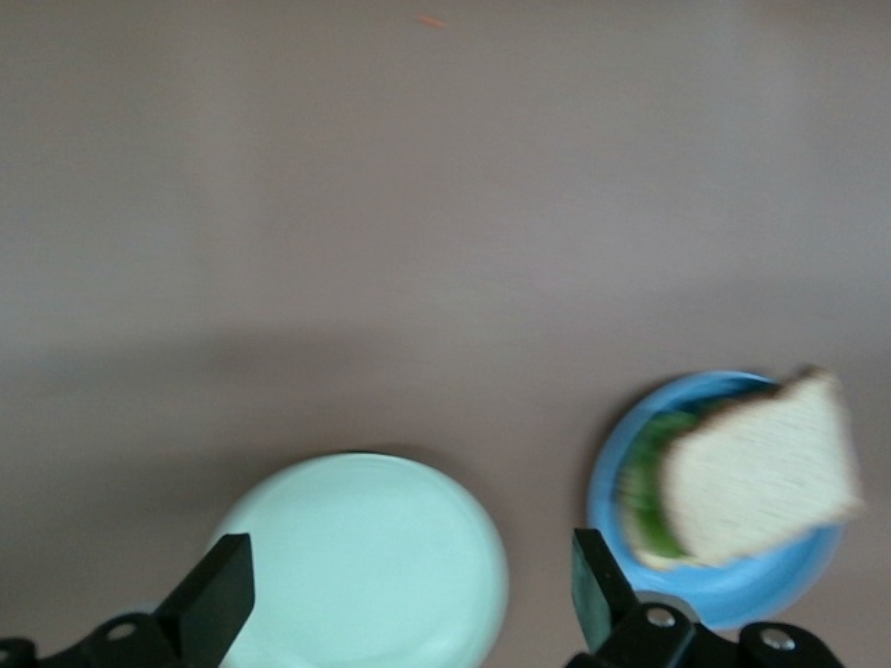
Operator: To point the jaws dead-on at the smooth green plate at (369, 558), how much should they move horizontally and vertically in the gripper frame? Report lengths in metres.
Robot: 0.048 m to the left / 0.115 m down
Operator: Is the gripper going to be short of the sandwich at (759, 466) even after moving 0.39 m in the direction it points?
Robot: no
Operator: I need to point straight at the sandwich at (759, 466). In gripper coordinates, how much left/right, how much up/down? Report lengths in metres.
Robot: 0.229 m to the right / 0.046 m down
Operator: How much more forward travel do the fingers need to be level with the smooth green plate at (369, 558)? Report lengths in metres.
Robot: 0.215 m
